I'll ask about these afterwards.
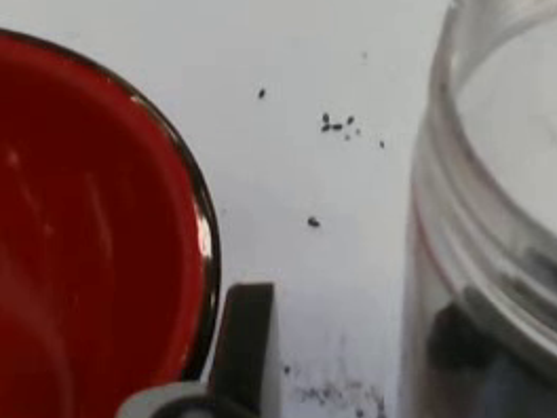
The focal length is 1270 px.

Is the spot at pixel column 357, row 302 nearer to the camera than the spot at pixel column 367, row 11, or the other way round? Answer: The spot at pixel column 357, row 302.
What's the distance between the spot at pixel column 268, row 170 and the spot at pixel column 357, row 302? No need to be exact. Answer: 50 mm.
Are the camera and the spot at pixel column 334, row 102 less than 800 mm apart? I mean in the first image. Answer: Yes.
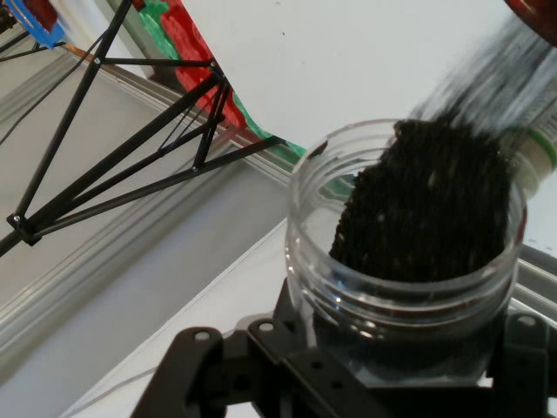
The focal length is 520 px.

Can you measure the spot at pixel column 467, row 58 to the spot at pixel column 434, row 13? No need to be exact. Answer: 38 mm.
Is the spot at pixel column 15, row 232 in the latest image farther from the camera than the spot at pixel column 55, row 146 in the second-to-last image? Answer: Yes.
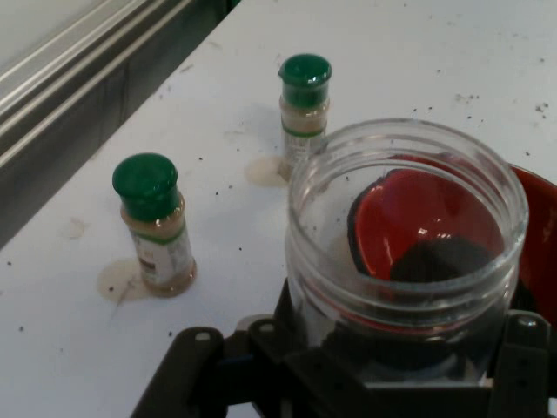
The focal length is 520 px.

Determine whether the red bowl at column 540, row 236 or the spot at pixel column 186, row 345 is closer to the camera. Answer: The spot at pixel column 186, row 345.
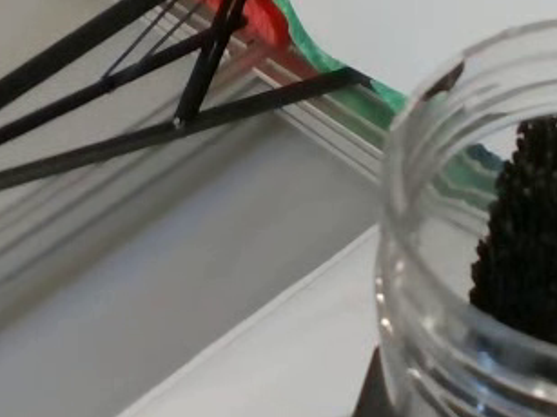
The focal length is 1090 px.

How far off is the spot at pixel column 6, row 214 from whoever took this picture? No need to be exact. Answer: 1136 mm.
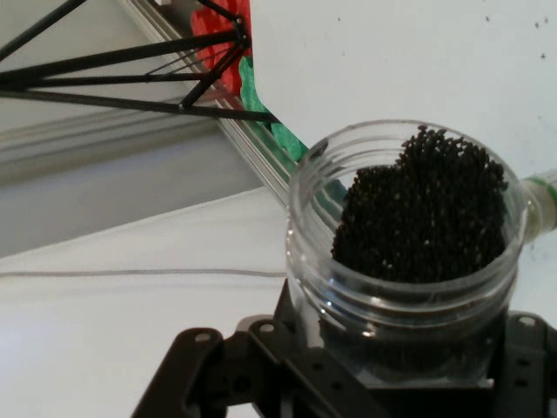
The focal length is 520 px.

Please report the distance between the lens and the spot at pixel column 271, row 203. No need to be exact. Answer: 964 mm.
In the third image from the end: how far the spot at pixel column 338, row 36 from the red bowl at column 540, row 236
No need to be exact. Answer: 345 mm.
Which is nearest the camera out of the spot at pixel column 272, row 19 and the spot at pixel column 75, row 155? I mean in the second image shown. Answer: The spot at pixel column 272, row 19.
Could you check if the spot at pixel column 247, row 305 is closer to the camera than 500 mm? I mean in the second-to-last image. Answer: No.
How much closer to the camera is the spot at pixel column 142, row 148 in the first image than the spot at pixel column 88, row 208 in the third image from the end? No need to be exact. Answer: 129 mm.
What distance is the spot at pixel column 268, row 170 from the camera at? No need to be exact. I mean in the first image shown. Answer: 358 mm.
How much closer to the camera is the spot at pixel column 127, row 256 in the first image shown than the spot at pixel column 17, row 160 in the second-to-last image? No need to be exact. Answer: 918 mm.
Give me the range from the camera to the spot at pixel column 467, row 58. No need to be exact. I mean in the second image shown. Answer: 364 mm.
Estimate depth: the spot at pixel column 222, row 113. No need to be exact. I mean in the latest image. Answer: 847 mm.
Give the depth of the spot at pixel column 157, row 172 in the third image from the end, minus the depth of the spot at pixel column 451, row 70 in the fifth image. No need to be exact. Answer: -140 mm.
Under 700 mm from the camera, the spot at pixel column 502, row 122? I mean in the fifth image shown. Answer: Yes.
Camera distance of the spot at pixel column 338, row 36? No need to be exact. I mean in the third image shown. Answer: 601 mm.
